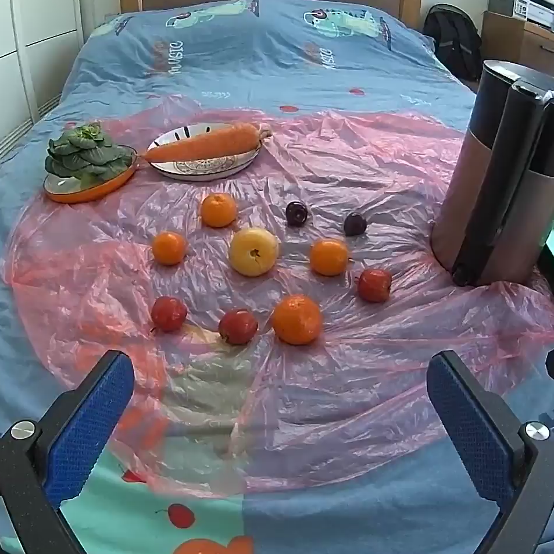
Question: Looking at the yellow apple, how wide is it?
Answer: 50 mm

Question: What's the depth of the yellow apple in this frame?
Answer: 364 mm

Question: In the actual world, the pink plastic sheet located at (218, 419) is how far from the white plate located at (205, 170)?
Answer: 385 mm

